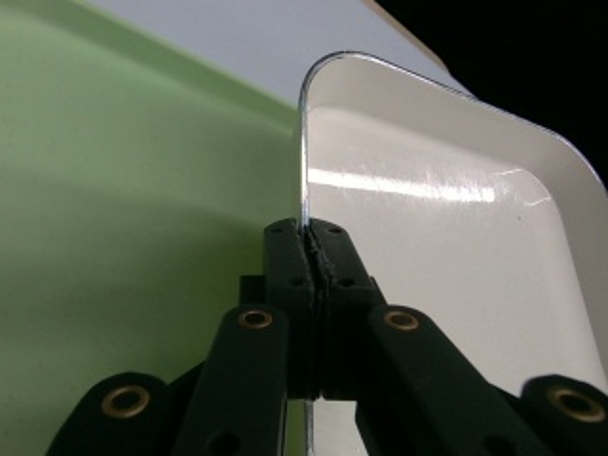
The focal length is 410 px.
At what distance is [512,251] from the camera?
0.17 metres

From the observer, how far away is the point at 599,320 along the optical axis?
17.2 cm

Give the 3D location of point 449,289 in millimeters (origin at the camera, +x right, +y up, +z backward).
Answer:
(49, -21, -145)

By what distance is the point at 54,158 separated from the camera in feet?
0.41

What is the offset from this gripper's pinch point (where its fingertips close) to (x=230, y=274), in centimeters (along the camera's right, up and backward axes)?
(-2.7, -1.0, -4.2)

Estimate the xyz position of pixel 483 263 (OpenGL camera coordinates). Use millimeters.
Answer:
(66, -13, -158)

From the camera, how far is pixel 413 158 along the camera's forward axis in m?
0.17

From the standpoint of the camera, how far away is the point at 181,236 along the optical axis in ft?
0.48

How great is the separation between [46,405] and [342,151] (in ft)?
0.38

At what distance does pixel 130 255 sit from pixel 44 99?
0.06 meters

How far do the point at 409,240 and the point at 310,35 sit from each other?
8.73 inches

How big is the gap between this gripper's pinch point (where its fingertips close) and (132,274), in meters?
0.06

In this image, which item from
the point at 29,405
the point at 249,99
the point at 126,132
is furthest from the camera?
the point at 249,99

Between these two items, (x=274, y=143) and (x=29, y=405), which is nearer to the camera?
(x=29, y=405)

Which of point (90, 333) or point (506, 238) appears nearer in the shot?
point (90, 333)

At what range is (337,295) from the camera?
75 mm

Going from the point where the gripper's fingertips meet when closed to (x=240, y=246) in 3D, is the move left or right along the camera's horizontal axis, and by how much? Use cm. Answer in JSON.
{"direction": "left", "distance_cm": 2.5}

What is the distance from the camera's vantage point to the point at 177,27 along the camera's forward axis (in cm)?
20.3

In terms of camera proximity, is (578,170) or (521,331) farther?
(578,170)

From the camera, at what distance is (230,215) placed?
168 millimetres

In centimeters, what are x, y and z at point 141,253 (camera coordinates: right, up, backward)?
(-5.4, -0.9, -13.3)

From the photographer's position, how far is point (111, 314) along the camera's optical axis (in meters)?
0.12

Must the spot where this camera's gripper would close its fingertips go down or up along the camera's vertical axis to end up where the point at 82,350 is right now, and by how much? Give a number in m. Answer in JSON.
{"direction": "down", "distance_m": 0.026}

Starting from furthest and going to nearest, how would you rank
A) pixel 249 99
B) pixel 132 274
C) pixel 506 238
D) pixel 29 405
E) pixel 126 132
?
pixel 249 99 > pixel 506 238 > pixel 126 132 > pixel 132 274 > pixel 29 405

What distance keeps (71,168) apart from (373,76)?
104 mm

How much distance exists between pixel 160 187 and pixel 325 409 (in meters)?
0.10

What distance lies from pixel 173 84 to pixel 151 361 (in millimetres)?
117
